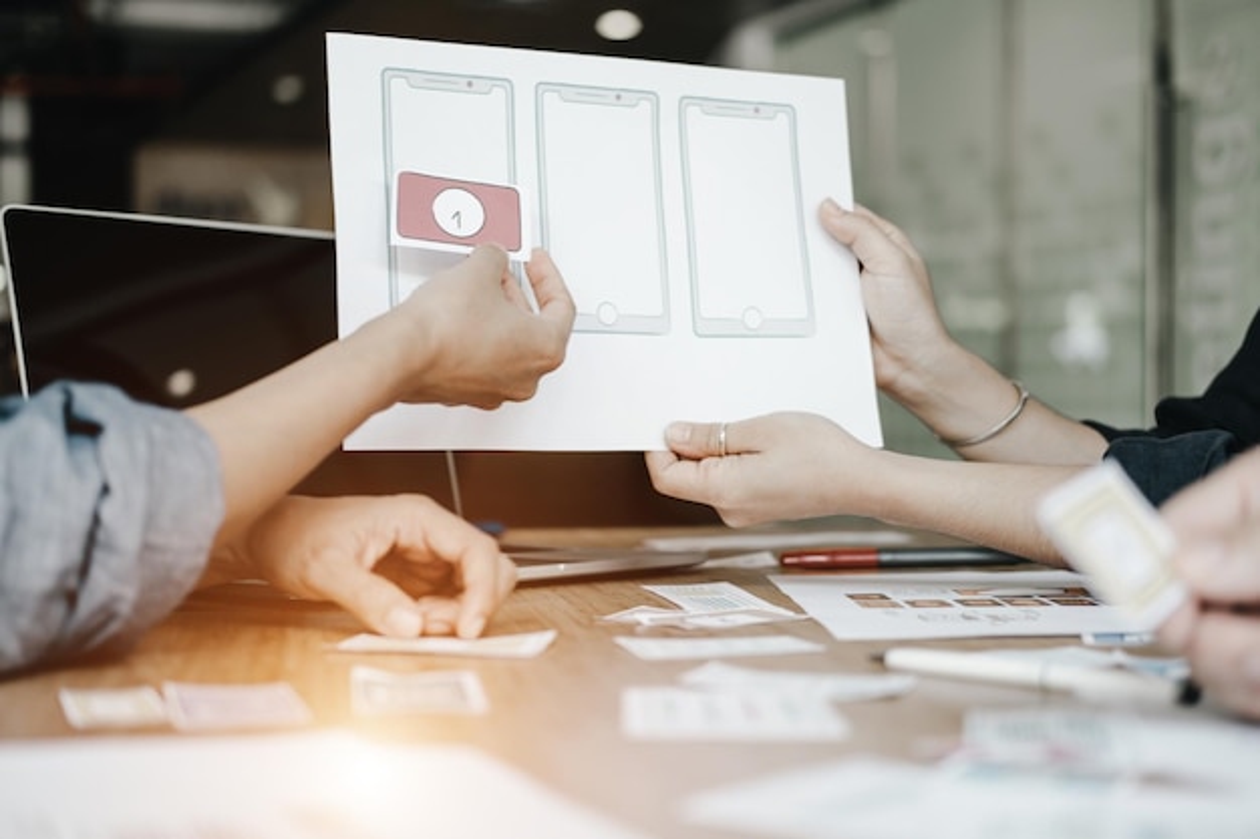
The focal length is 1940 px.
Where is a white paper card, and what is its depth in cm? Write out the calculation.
Location: (614, 228)
Opposite edges: (333, 135), (864, 320)
Size in the image = √((864 − 333)² + (320 − 135)²) = 562 px
Real size ≈ 29.7 cm
Distance from the camera = focal length × real size ÷ size in the image = 1940 × 29.7 ÷ 562 = 102.5 cm
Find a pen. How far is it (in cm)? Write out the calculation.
Location: (1045, 675)
Opposite edges: (876, 658), (1198, 695)
Size in the image = √((1198 − 876)² + (695 − 658)²) = 324 px
Real size ≈ 12.7 cm
Distance from the camera = focal length × real size ÷ size in the image = 1940 × 12.7 ÷ 324 = 76.0 cm
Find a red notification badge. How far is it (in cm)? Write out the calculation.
Location: (457, 212)
Opposite edges: (399, 204), (520, 222)
Size in the image = √((520 − 399)² + (222 − 204)²) = 122 px
Real size ≈ 6.1 cm
Distance from the camera = focal length × real size ÷ size in the image = 1940 × 6.1 ÷ 122 = 97.0 cm
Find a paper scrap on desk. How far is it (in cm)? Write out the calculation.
Location: (951, 606)
Opposite edges: (769, 578), (1128, 622)
Size in the image = √((1128 − 769)² + (622 − 578)²) = 362 px
Real size ≈ 17.6 cm
Distance from the camera = focal length × real size ÷ size in the image = 1940 × 17.6 ÷ 362 = 94.3 cm
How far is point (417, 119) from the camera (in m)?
0.993
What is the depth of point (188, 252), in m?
1.109
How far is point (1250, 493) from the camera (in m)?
0.726
